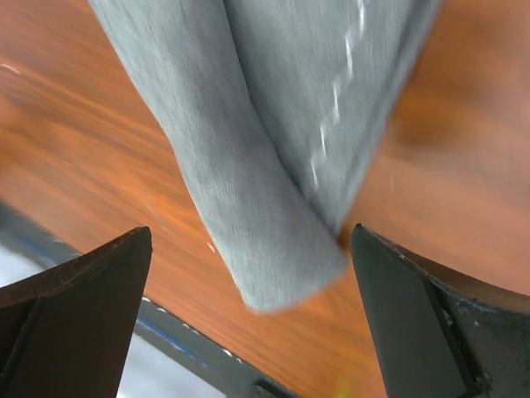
**Question:** how much to nudge the hand left or right for the cloth at x=270, y=74
**Answer:** right: 0.010 m

